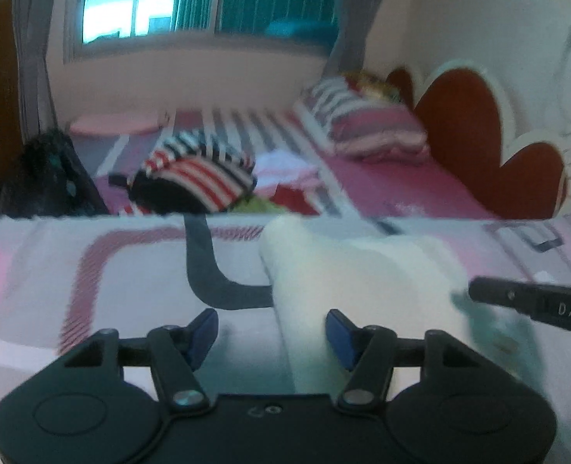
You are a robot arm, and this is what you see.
Operator: Depth reading at the spot at pixel column 301, row 350? Use inches. Digits only.
Robot: 5.8
Operator: What's the distance from my viewpoint to the spot at pixel column 201, row 173? Use inches. Digits only.
Robot: 25.6
Operator: Depth reading at the spot at pixel column 381, row 24? Use inches. Digits only.
Robot: 55.6
